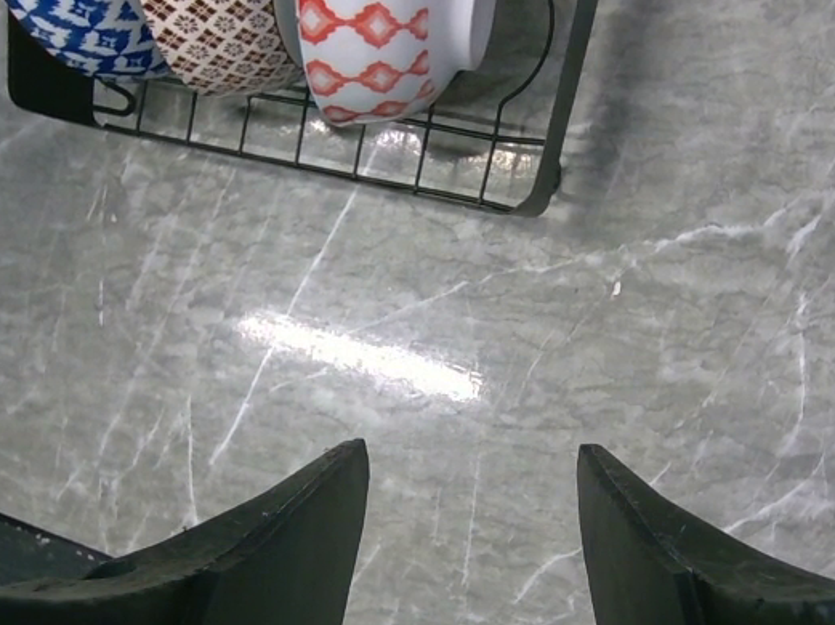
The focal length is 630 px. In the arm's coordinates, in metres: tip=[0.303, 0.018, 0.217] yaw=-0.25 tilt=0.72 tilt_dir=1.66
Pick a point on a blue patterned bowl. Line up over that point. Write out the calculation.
Blue patterned bowl: pixel (100, 36)
Going straight down, the gripper lands at: (592, 339)
Gap right in the picture ≈ -0.205 m
Gap up in the picture ≈ 0.140 m
Picture right, in the arm's axes = (cos(yaw), sin(yaw)) = (cos(-0.25), sin(-0.25)) = (0.969, -0.247)
Picture up, in the arm's axes = (-sin(yaw), cos(yaw)) = (0.247, 0.969)
Move = gap right × picture right + gap up × picture up = -0.205 × (0.969, -0.247) + 0.140 × (0.247, 0.969) = (-0.164, 0.186) m
Goal = tip + move = (0.303, 0.018) + (-0.164, 0.186) = (0.139, 0.204) m
Distance to move = √((-0.164)² + 0.186²) = 0.248 m
Lined up already (within 0.02 m)? 0.248 ≥ 0.02, so no
